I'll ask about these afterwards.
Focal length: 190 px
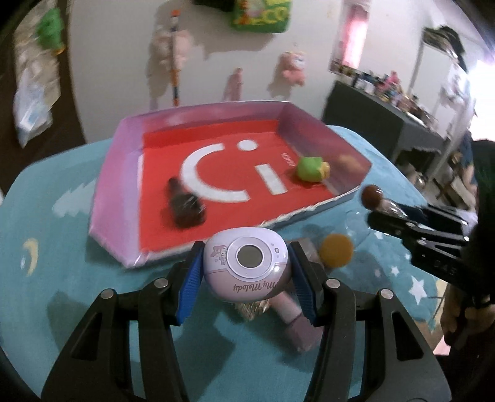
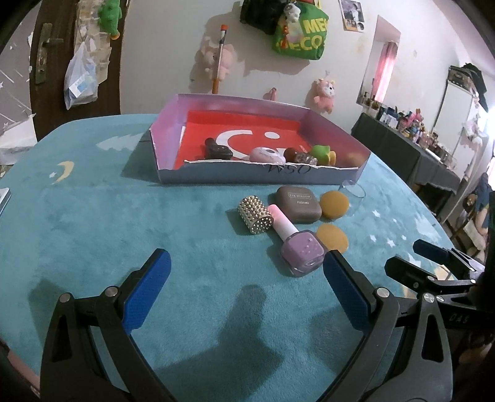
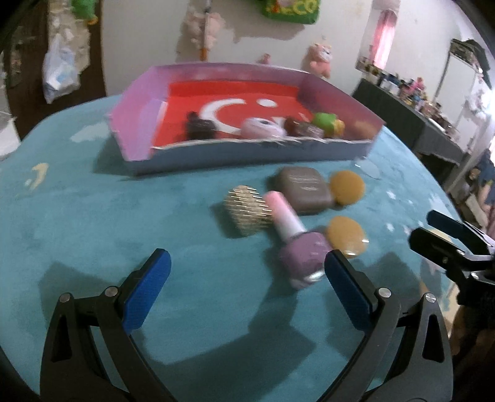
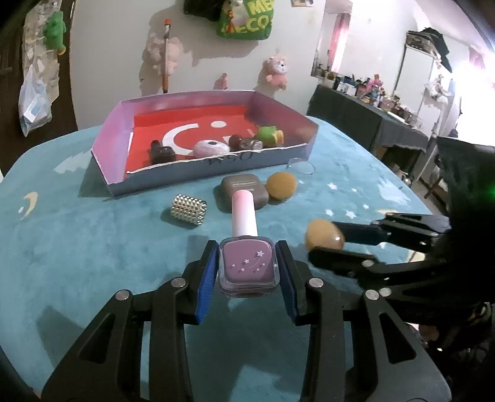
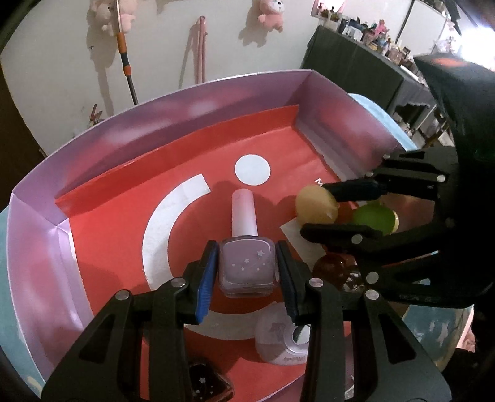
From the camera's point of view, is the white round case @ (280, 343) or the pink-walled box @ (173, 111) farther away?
The pink-walled box.

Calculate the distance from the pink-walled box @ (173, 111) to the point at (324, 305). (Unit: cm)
Roughly 15.0 cm.

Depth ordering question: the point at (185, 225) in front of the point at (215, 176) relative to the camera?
Yes.

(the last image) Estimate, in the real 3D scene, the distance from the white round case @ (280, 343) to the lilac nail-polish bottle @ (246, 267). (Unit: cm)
Roughly 5.2 cm.

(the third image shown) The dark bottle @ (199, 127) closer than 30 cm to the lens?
Yes.

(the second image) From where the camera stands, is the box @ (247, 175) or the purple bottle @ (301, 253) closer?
The purple bottle.

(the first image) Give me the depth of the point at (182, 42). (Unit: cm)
Roughly 71.1 cm.

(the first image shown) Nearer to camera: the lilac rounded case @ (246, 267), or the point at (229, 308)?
The lilac rounded case @ (246, 267).

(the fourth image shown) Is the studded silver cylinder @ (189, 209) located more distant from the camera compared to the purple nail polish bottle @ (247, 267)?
Yes.

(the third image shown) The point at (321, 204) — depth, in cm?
Roughly 15.4 cm.

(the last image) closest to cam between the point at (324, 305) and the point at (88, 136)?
The point at (324, 305).

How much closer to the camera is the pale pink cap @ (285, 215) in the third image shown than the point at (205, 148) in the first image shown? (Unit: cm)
16.9 cm.

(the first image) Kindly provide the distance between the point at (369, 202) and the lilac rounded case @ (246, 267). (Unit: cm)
Roughly 14.2 cm.

